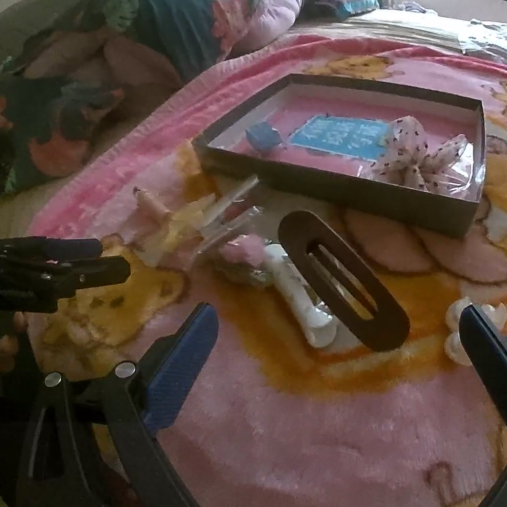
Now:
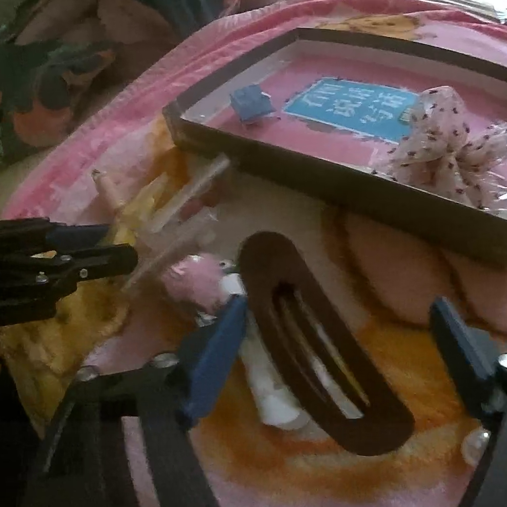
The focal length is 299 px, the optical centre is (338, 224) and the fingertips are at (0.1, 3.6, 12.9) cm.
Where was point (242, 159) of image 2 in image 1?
[264, 178]
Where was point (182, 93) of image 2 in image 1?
[205, 129]
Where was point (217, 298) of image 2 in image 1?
[262, 260]
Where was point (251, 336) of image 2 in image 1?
[293, 276]
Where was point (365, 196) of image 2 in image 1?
[357, 195]
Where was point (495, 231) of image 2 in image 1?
[448, 209]
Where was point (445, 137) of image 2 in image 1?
[410, 152]
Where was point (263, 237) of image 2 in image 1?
[295, 213]
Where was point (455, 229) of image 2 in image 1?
[420, 211]
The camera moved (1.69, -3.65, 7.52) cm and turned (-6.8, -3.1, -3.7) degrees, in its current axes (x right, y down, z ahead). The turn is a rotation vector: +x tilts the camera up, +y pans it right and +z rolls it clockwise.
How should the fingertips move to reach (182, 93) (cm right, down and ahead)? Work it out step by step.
Same point in image 1: (205, 129)
Lens distortion: too large to triangulate
Depth ≈ 23.4 cm
Right of the camera ≈ -14.7 cm
Down from the camera ≈ -12.3 cm
Offset = (right, down, depth) - fingertips = (-14.7, -12.3, 23.4) - (0.1, 3.6, 12.9) = (-14.8, -15.9, 10.5) cm
Between the fingers? no
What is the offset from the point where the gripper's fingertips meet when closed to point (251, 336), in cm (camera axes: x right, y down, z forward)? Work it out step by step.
Same point in image 1: (293, 276)
Lens distortion: too large to triangulate
Depth ≈ 11.3 cm
Right of the camera ≈ -3.5 cm
Down from the camera ≈ 4.6 cm
Offset = (right, down, depth) - fingertips = (-3.5, 4.6, 11.3) - (0.1, 3.6, 12.9) = (-3.6, 1.0, -1.6) cm
Between the fingers? maybe
